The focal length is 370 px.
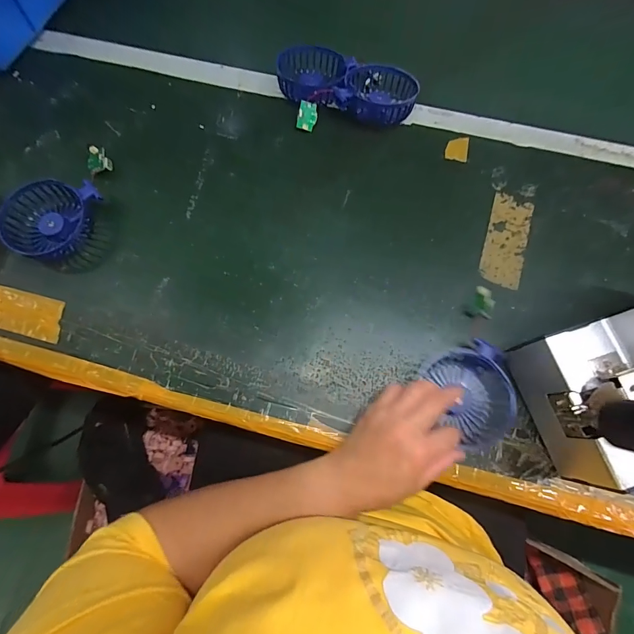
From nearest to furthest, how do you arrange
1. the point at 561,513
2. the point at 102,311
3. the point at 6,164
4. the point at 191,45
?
the point at 561,513 < the point at 102,311 < the point at 6,164 < the point at 191,45

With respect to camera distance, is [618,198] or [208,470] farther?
[208,470]

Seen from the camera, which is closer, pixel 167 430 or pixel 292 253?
pixel 292 253

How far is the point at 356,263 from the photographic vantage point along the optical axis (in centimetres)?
40.9

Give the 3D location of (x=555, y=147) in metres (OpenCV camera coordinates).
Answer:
(0.287, -0.203, 0.441)

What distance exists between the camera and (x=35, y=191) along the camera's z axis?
1.334ft

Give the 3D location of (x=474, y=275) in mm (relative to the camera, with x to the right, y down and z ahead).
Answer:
(173, -46, 403)

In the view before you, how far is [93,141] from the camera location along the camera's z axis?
0.440m

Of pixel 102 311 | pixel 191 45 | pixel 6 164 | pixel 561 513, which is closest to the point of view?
pixel 561 513

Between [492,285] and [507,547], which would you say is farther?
[507,547]

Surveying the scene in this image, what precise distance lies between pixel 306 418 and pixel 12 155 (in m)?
0.471

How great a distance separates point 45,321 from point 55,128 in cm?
25.0

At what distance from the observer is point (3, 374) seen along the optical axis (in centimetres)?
50.0

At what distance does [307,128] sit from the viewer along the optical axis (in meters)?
0.446

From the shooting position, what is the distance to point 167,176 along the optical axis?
43.8 centimetres

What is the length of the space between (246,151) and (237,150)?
11 millimetres

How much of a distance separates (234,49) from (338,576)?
101.8 centimetres

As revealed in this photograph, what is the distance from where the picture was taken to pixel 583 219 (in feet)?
1.364

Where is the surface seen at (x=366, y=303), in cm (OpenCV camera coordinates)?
(5.4, -1.5, 39.6)

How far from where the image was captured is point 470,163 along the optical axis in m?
0.436

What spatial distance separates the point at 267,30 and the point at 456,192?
0.729 metres

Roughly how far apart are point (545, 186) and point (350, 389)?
1.072ft

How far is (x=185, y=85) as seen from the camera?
0.471 metres
